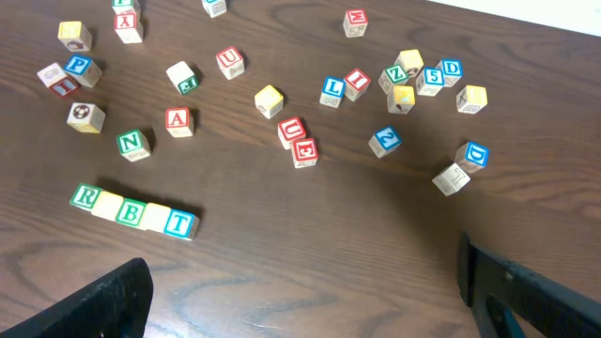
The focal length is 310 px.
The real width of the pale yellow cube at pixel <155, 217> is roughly 3.0 cm.
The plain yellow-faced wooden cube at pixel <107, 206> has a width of 3.1 cm.
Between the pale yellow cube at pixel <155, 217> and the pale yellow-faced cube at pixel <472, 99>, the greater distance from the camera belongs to the pale yellow-faced cube.
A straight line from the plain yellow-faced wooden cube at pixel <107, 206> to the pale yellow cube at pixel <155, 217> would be 6.1 cm long.
